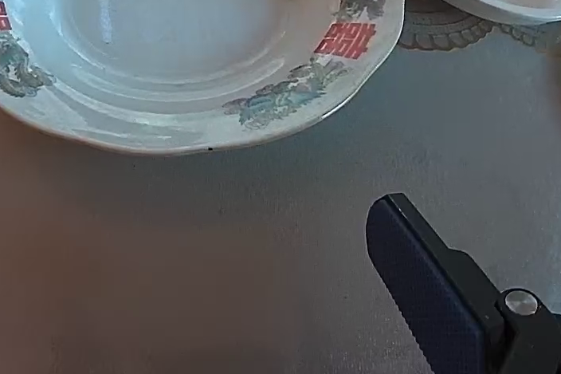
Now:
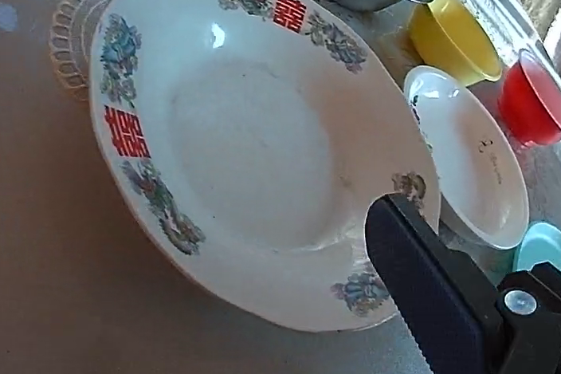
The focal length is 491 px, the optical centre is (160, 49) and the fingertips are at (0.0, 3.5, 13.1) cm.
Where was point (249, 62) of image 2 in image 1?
out of view
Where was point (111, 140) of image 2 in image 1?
out of view
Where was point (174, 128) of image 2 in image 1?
[69, 7]
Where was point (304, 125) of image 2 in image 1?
out of view
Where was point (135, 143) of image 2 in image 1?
out of view
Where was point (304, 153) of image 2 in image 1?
out of view
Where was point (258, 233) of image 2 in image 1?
[182, 73]
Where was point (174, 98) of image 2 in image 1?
out of view
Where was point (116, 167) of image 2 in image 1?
out of view
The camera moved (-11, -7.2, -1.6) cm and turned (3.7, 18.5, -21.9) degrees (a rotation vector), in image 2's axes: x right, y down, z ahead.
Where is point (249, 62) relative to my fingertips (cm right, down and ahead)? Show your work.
In image 1: out of view, so can't triangulate
Depth ≈ 27.3 cm
Right of the camera = (x − centre x) × depth ÷ focal length = (249 − 160) × 27.3 ÷ 491 = 4.9 cm
Down from the camera = (y − centre y) × depth ÷ focal length = (62 − 49) × 27.3 ÷ 491 = 0.7 cm
Offset = (right, down, depth) − fingertips = (4.9, 0.7, 27.3) − (0.0, 3.5, 13.1) = (4.9, -2.8, 14.2) cm
Would closing now pinch that exact spot? no
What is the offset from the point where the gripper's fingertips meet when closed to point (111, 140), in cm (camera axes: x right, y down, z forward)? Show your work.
In image 1: out of view, so can't triangulate
Depth ≈ 17.0 cm
Right of the camera = (x − centre x) × depth ÷ focal length = (111 − 160) × 17.0 ÷ 491 = -1.7 cm
Down from the camera = (y − centre y) × depth ÷ focal length = (140 − 49) × 17.0 ÷ 491 = 3.2 cm
Offset = (right, down, depth) − fingertips = (-1.7, 3.2, 17.0) − (0.0, 3.5, 13.1) = (-1.7, -0.3, 3.9) cm
Would closing now pinch that exact spot? no
